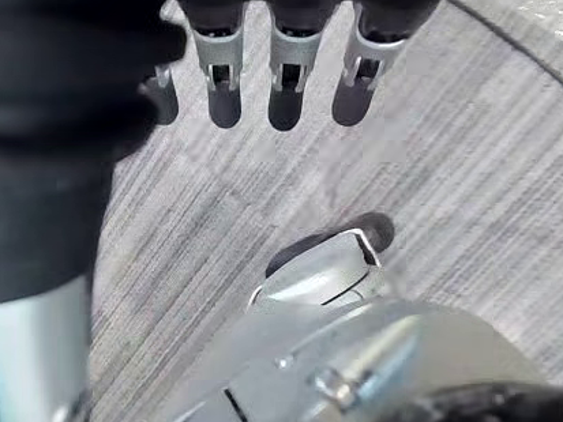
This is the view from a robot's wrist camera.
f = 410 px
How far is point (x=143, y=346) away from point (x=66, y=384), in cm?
66.9 cm
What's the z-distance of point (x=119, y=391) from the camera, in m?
0.703 m
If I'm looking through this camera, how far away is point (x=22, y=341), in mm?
62 mm
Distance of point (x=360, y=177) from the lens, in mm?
569 mm
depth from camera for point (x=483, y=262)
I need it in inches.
22.0 in
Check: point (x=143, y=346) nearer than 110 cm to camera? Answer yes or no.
Yes
